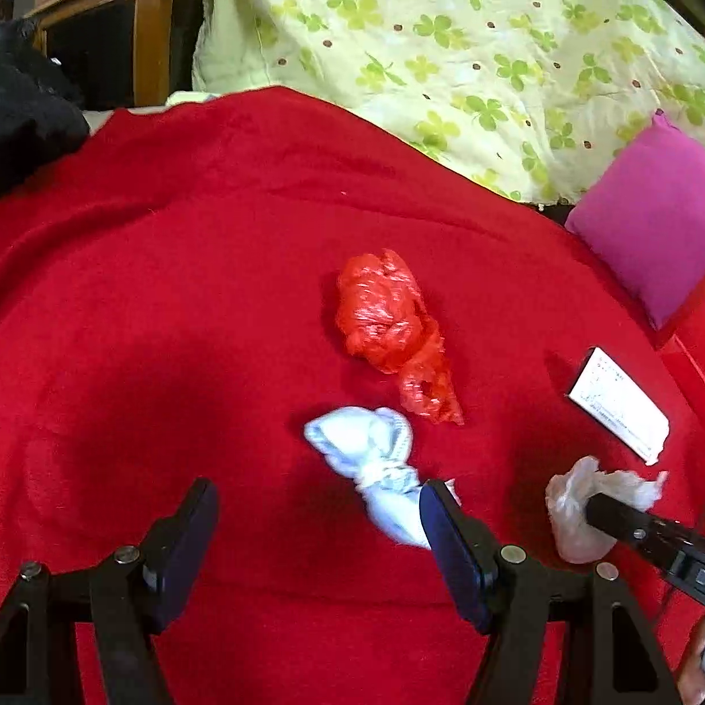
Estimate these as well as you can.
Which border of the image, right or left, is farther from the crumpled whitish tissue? left
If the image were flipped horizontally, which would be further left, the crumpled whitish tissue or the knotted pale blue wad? the crumpled whitish tissue
